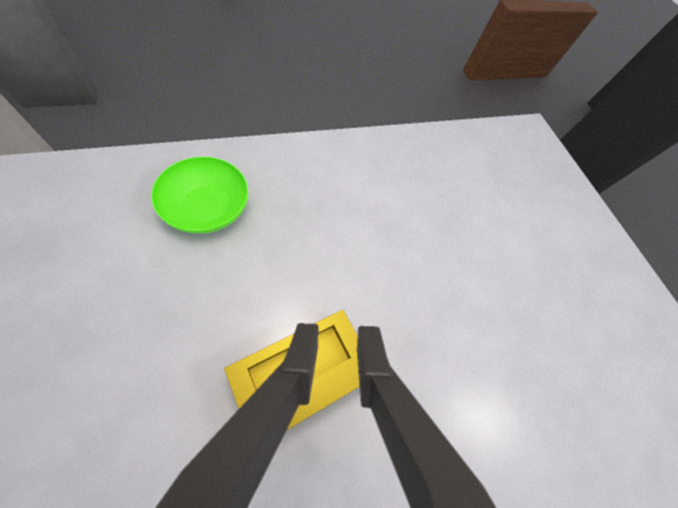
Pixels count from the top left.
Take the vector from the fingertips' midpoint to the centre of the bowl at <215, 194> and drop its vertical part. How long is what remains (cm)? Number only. 23.3
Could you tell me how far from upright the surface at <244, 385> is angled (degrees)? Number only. 90
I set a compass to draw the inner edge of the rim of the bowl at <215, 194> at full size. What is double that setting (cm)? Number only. 10.1
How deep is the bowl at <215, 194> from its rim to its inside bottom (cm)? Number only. 2.5
